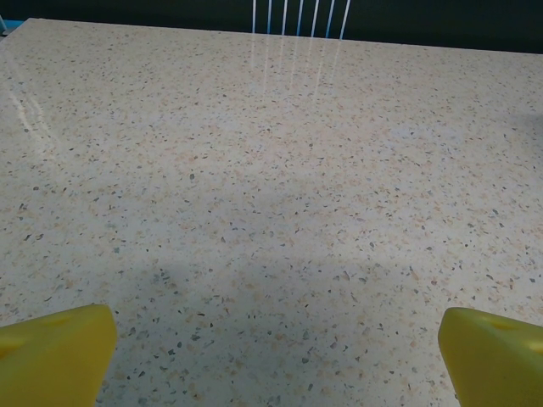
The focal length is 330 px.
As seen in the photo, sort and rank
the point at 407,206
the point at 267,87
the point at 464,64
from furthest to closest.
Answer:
the point at 464,64 > the point at 267,87 > the point at 407,206

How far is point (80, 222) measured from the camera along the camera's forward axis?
0.20m

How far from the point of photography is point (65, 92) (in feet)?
0.94

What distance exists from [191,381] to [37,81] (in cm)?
29.7

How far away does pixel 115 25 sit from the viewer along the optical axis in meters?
0.38

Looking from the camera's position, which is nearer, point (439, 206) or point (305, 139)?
point (439, 206)

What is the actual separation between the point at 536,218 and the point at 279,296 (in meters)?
0.19

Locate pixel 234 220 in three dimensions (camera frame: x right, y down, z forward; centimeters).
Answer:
(-2.3, 1.1, 20.6)

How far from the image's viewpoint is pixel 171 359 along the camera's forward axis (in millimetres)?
151

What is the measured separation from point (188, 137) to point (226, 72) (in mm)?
107

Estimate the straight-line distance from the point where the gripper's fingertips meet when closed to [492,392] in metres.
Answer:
0.05

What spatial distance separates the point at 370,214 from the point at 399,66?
0.747 ft

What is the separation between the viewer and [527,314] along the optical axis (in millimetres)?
178

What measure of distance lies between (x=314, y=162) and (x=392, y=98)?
0.13 meters

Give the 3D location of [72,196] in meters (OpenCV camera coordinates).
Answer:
(-0.127, -0.004, 0.210)

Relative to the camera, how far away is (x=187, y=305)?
16.8 centimetres

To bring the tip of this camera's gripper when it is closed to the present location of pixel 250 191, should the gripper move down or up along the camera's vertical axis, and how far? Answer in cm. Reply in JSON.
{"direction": "up", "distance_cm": 4.2}

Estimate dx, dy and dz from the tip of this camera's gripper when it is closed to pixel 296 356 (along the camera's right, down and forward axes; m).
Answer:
(0.011, 0.038, 0.063)

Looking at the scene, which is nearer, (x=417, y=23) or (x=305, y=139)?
(x=305, y=139)

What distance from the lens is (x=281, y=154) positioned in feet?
0.82

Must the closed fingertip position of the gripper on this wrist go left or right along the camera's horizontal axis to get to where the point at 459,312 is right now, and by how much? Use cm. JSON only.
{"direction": "right", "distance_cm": 4.7}

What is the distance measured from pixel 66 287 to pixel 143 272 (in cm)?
3.9

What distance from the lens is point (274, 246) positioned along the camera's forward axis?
0.20 meters

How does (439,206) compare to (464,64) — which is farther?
(464,64)

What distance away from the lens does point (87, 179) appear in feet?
0.72

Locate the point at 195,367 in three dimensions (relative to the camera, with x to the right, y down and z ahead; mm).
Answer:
(-35, 75, 149)

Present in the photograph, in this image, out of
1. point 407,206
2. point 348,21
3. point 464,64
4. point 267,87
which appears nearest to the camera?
point 407,206
